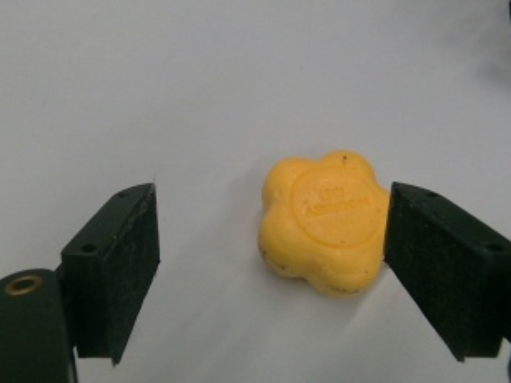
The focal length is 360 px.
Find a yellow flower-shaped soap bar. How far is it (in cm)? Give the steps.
Position in the image: (327, 198)
Edge pixels: (316, 289), (330, 153)
Span in pixels = sqrt((330 - 316)**2 + (289 - 153)**2) = 137 px
True span ~ 6.0 cm
Depth = focal length * true span / span in pixels = 360 * 6.0 / 137 = 15.8 cm
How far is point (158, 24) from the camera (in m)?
0.258
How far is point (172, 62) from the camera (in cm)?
23.9
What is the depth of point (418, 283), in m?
0.086
